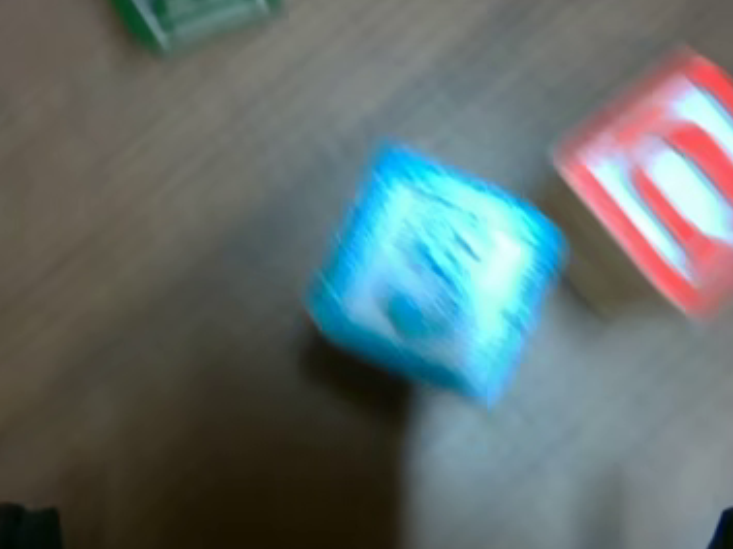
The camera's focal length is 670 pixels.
After turning the image a quarter turn counterclockwise, would the blue cube at pixel (x=444, y=265) sit below or above the red-faced cube at pixel (x=696, y=199)?
A: above
B: below
B: below
Would the test x < width / 2 evaluate to true for the red-faced cube at pixel (x=696, y=199)?
A: yes
B: no
B: no
